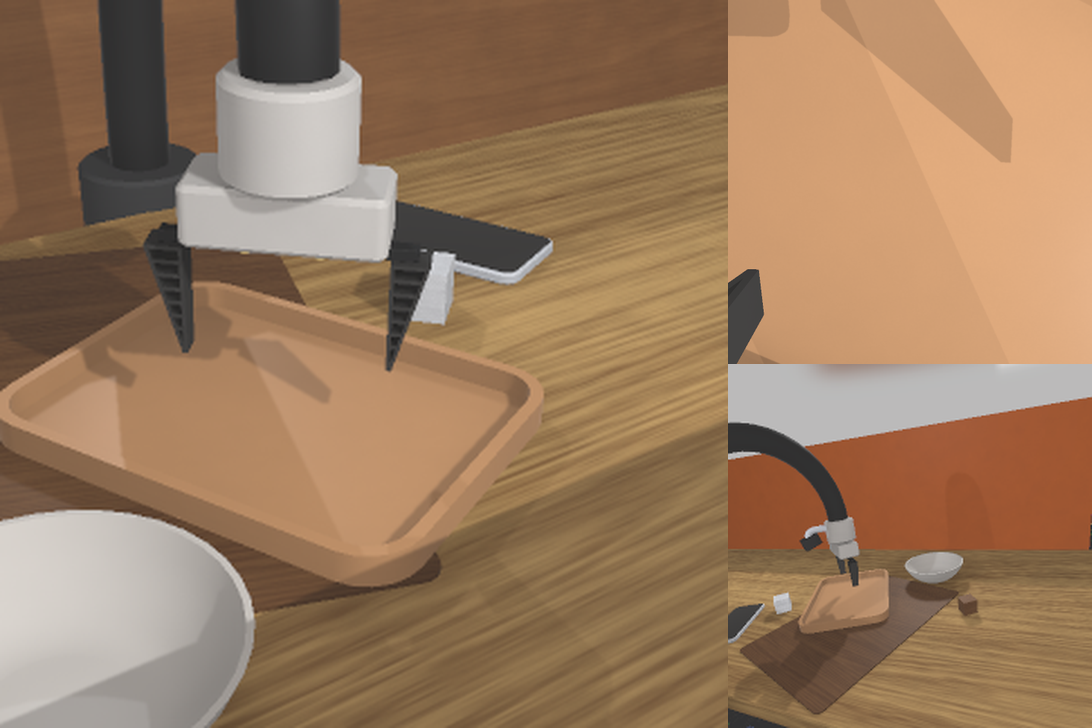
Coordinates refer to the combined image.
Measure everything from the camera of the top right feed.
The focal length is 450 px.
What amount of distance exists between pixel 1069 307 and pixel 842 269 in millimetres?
78

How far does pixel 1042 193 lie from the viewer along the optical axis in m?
0.141

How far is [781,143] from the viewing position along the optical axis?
14.2cm

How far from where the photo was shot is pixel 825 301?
0.158m

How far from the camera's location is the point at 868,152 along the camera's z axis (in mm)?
141

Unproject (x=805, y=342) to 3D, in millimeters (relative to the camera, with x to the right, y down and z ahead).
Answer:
(-38, 59, 164)

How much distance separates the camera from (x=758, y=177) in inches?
5.76

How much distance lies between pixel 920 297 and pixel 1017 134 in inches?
2.54

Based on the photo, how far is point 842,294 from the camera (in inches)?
6.17

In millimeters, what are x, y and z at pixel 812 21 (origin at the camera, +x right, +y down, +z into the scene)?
(-28, -47, 131)

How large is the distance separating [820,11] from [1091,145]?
9.0 centimetres

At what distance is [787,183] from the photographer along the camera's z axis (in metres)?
0.146

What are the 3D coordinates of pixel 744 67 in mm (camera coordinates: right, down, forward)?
(-50, -35, 136)

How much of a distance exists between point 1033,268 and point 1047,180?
0.031 metres

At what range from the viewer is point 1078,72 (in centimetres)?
13.0

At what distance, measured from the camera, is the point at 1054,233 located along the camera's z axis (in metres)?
0.145
